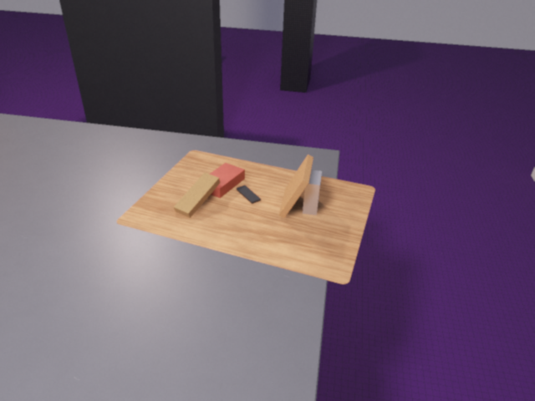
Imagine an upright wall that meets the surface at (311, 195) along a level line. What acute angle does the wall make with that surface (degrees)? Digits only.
0

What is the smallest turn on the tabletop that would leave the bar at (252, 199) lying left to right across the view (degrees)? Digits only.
55

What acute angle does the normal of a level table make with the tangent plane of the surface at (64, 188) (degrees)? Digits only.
90

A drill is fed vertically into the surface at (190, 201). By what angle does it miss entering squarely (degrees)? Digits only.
16

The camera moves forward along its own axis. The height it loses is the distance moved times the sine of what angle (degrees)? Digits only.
35

